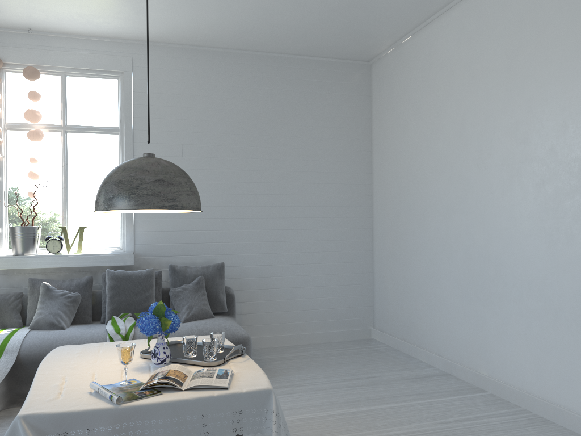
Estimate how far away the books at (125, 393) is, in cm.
239.4
